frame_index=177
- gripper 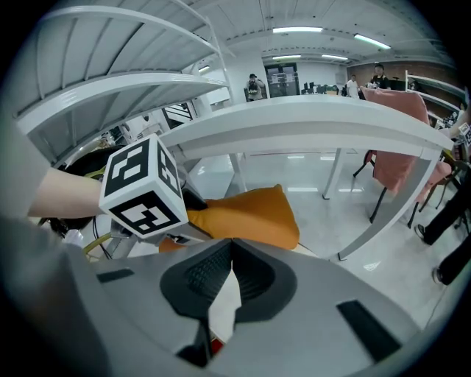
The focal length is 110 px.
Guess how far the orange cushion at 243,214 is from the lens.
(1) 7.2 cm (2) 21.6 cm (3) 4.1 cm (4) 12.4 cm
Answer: (2)
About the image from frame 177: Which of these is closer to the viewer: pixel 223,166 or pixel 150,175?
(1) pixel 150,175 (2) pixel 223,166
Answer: (1)
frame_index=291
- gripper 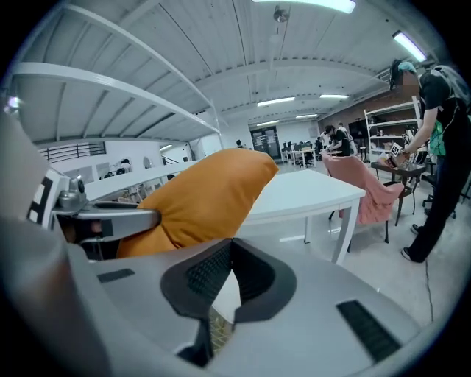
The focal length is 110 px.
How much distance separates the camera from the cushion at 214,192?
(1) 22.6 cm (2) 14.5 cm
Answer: (2)
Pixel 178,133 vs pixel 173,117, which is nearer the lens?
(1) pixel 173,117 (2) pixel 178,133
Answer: (1)
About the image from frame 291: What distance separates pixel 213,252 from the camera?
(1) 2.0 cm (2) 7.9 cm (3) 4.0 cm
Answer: (2)
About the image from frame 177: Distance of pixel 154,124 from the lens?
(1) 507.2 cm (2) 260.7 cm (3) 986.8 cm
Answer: (2)
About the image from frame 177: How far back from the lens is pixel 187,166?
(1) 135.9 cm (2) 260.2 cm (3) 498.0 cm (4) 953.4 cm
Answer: (1)
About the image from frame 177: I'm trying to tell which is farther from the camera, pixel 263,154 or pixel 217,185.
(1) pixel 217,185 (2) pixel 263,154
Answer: (2)
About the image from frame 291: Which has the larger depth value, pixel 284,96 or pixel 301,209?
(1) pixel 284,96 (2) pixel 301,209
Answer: (1)
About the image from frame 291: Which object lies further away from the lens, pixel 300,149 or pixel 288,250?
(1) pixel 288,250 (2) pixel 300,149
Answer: (2)
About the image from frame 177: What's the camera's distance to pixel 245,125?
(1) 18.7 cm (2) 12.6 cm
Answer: (2)
